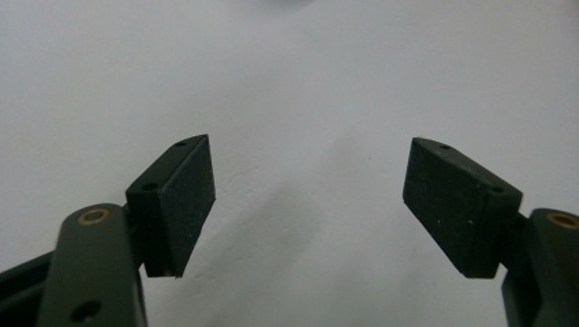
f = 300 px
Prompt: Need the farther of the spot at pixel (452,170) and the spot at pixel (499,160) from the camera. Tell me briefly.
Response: The spot at pixel (499,160), it's more distant.

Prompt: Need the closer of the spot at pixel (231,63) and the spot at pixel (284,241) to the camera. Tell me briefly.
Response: The spot at pixel (284,241), I think.

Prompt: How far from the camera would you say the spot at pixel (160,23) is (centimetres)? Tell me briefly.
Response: It's roughly 18.5 cm from the lens.

